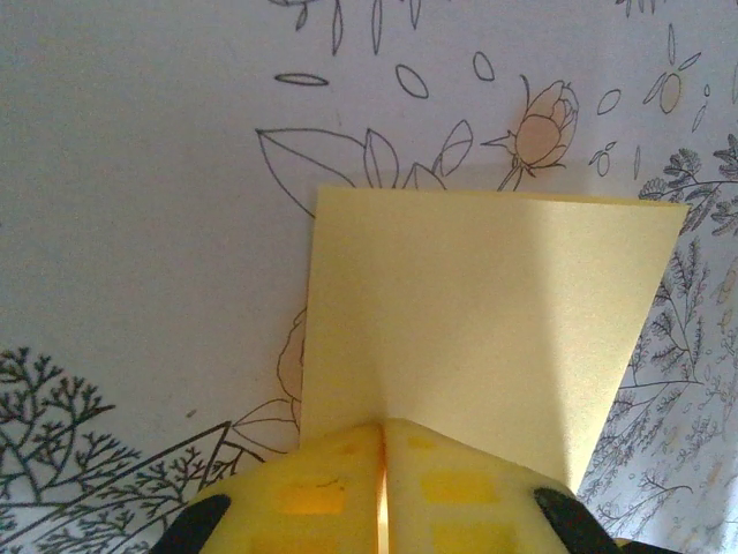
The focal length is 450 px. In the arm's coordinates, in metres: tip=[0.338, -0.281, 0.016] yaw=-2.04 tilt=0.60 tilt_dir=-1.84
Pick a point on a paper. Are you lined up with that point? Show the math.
Paper: pixel (480, 317)
Spot straight below the gripper: (380, 441)
Offset right in the picture ≈ 0.021 m
Offset up in the picture ≈ 0.024 m
Picture right, in the arm's axes = (cos(yaw), sin(yaw)) = (cos(-2.04), sin(-2.04)) = (-0.452, -0.892)
Picture up, in the arm's axes = (-sin(yaw), cos(yaw)) = (0.892, -0.452)
Move = offset right × picture right + offset up × picture up = 0.021 × (-0.452, -0.892) + 0.024 × (0.892, -0.452) = (0.012, -0.030) m
New position = tip + move = (0.338, -0.281) + (0.012, -0.030) = (0.350, -0.311) m
Length of the move = √(0.012² + (-0.030)²) = 0.032 m
Lined up (within 0.02 m)? 0.032 ≥ 0.02, so no
